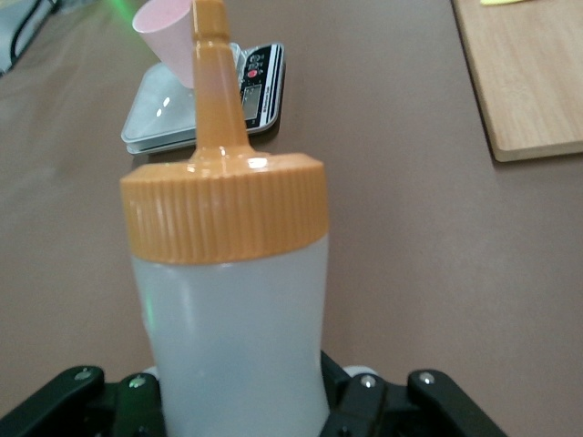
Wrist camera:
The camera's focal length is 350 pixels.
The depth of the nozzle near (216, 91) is 8 centimeters.
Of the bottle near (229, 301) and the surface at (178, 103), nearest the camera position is the bottle near (229, 301).
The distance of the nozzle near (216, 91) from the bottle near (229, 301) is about 5 centimeters.
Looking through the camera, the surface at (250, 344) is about 8 centimeters away.
